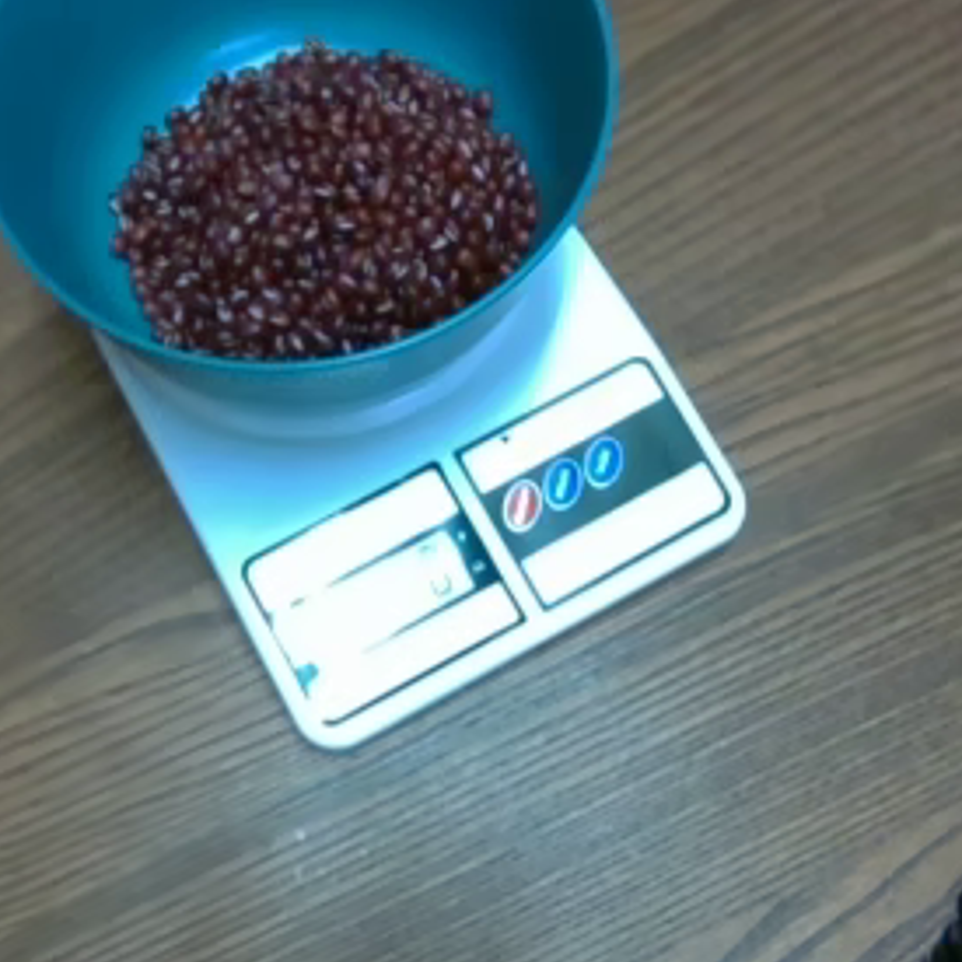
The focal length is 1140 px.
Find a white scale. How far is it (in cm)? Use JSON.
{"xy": [432, 519], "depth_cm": 34.4}
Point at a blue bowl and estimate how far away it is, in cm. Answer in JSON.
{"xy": [127, 19], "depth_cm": 33.6}
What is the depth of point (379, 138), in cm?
34.1
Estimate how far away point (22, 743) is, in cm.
35.1
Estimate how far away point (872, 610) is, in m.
0.352
